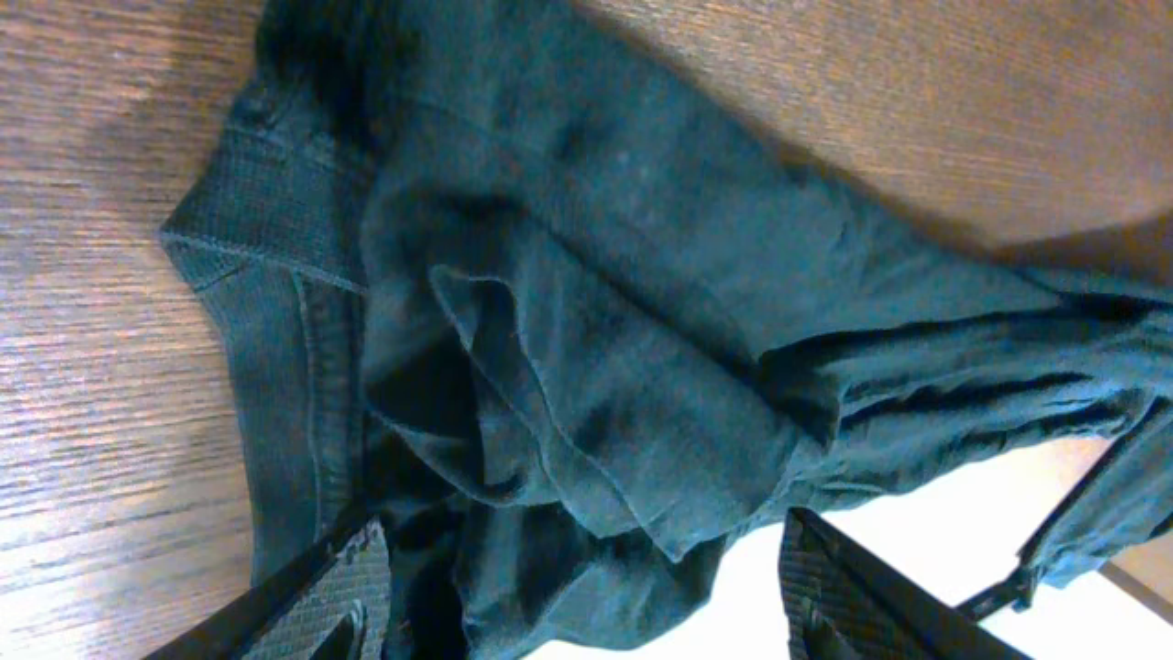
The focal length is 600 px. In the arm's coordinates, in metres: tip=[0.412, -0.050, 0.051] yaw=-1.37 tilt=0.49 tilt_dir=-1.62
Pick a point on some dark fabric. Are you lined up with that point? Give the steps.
Dark fabric: pixel (596, 340)
Where the gripper would land: (511, 423)
Offset right in the picture: about 0.024 m
Offset up in the picture: about 0.007 m
Picture right, in the arm's axes = (cos(yaw), sin(yaw)) = (cos(-1.37), sin(-1.37)) = (0.199, -0.980)
Picture up, in the arm's axes = (-sin(yaw), cos(yaw)) = (0.980, 0.199)
Move = offset right * picture right + offset up * picture up = 0.024 * (0.199, -0.980) + 0.007 * (0.980, 0.199) = (0.012, -0.022) m
New position = tip + move = (0.412, -0.050) + (0.012, -0.022) = (0.424, -0.072) m
Length of the move = sqrt(0.012^2 + (-0.022)^2) = 0.025 m
Lined up (within 0.02 m)? 0.025 >= 0.02, so no
